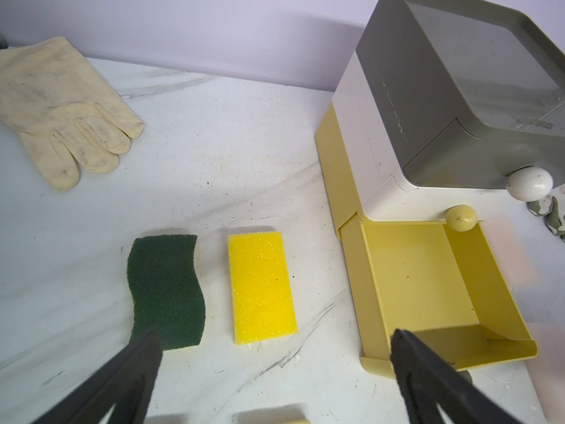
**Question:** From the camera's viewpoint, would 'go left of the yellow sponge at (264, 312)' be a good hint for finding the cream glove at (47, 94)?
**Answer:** yes

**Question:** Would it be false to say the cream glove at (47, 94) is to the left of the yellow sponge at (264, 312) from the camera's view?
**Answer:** no

